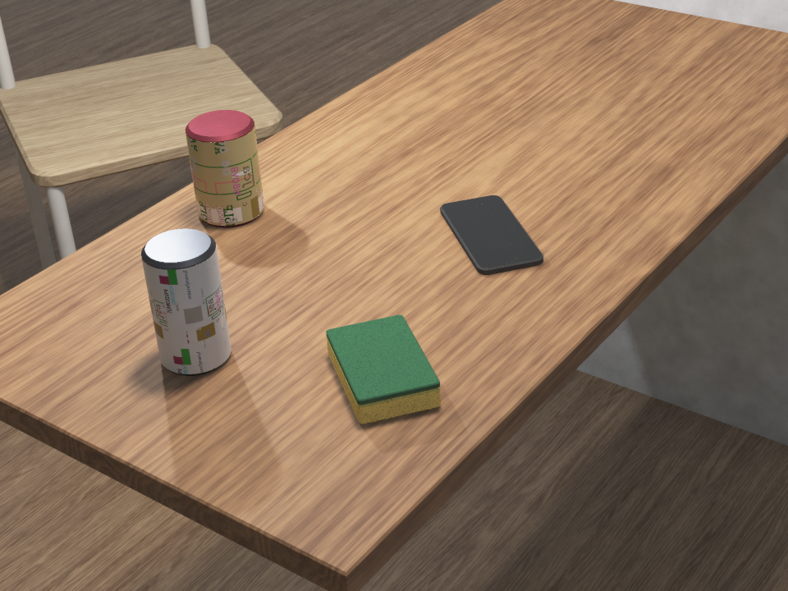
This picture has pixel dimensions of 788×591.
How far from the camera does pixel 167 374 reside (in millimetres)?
1174

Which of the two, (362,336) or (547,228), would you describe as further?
(547,228)

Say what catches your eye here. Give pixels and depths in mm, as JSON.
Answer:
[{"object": "sponge", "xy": [382, 368], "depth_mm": 1118}]

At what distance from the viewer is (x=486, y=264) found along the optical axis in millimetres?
1291

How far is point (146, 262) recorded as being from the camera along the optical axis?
111.4cm

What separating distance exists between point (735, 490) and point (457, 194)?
2.865ft

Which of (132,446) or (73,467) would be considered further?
(73,467)

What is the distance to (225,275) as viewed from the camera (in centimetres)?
131.5

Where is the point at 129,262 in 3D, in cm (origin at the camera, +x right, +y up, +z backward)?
(-27.9, 3.5, -134.6)

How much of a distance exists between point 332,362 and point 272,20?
2.87 meters

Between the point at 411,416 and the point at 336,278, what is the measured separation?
0.789ft

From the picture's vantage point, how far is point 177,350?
3.776 feet

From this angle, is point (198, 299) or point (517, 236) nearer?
point (198, 299)

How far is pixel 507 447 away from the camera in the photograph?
2.15m

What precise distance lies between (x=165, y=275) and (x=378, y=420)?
0.22m

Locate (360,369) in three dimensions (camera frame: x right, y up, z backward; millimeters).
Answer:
(-29, -65, -1119)

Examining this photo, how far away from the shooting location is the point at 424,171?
58.46 inches

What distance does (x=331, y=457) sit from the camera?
1064 mm
